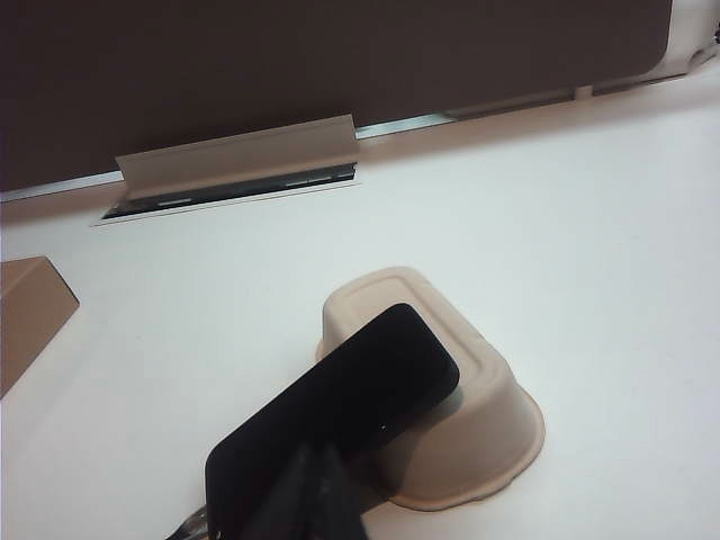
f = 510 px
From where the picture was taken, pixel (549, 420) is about 12.6 in away.
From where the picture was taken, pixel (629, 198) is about 19.9 in away.
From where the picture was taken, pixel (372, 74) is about 28.2 in away.
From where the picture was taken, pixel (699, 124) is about 23.7 in away.
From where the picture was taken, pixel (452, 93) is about 28.7 in away.
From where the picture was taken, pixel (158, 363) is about 17.6 in away.
